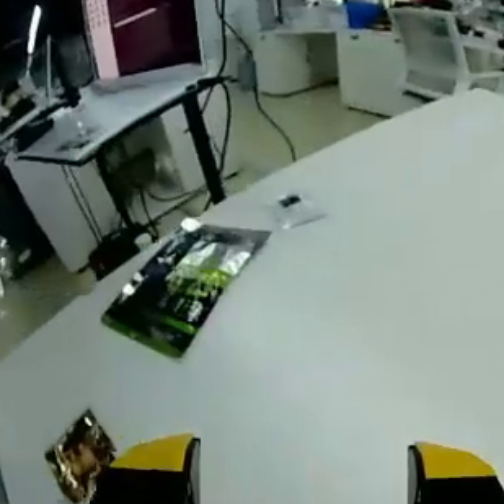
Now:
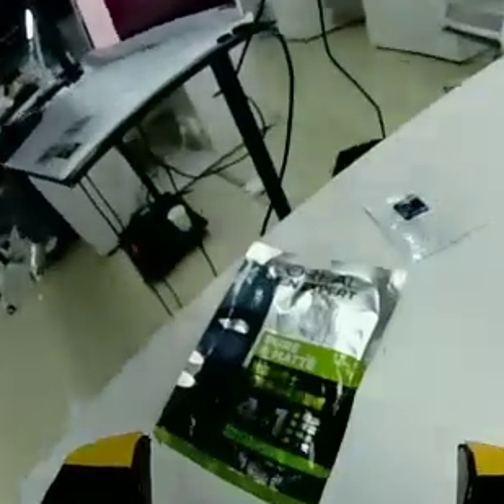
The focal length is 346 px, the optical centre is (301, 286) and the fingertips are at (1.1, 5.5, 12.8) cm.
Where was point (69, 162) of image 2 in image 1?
[81, 151]
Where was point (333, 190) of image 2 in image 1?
[247, 194]
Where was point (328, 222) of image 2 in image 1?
[238, 209]
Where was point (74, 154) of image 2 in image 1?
[82, 147]
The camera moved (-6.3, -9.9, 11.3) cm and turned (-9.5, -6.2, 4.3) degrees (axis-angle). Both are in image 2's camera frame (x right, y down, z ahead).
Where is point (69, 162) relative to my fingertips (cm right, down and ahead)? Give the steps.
In image 1: (81, 151)
Lens distortion: too large to triangulate
Depth ≈ 20.2 cm
Right of the camera ≈ -17.2 cm
Down from the camera ≈ -9.3 cm
Offset = (right, down, depth) − fingertips = (-17.2, -9.3, 20.2) − (1.1, 5.5, 12.8) = (-18.3, -14.8, 7.4) cm
Would closing now pinch that exact spot? no
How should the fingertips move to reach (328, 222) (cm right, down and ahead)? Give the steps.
In image 1: (238, 209)
Lens distortion: small
With the camera's turn undone = (238, 209) rotated by (9.5, 6.2, -4.3) degrees = (266, 151)
Parallax in y = 151 − 222 = -71 px
Pixels from centre = 151 − 286 = -135 px
Depth = (focal length × move down − pixels from centre × move ahead) ÷ parallax = (346 × (-9.9) − (-135) × 11.3) ÷ (-71) = (-3425.4 − (-1525.5)) ÷ (-71) = -1899.9 ÷ (-71) = 26.8 cm
Right of the camera ≈ 2.2 cm
Down from the camera ≈ -5.1 cm
Offset = (right, down, depth) − fingertips = (2.2, -5.1, 26.8) − (1.1, 5.5, 12.8) = (1.1, -10.6, 14.0) cm
Would closing now pinch that exact spot? no
